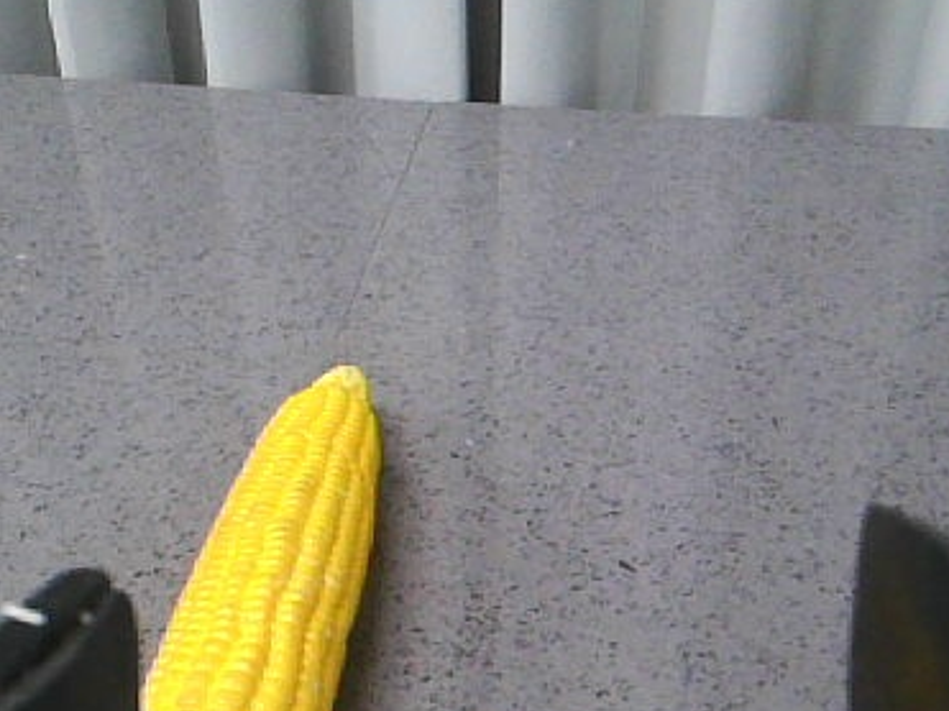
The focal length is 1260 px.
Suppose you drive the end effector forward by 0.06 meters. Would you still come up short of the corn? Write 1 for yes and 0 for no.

1

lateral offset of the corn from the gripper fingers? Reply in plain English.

With respect to the gripper tips, the lateral displacement of the corn is 0.060 meters left.

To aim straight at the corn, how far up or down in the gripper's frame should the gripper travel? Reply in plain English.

The up/down move of the end effector in its own frame that lines it up with the corn is 0.119 meters down.

